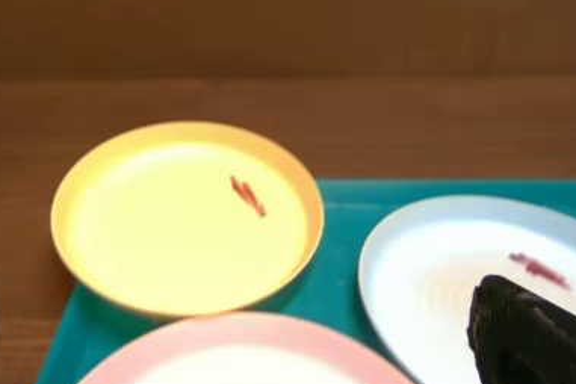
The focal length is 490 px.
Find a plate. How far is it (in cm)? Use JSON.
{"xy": [189, 213], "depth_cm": 36.0}
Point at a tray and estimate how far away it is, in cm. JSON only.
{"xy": [319, 297], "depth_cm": 30.9}
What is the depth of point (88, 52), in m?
0.638
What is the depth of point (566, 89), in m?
0.569
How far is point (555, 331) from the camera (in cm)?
7.2
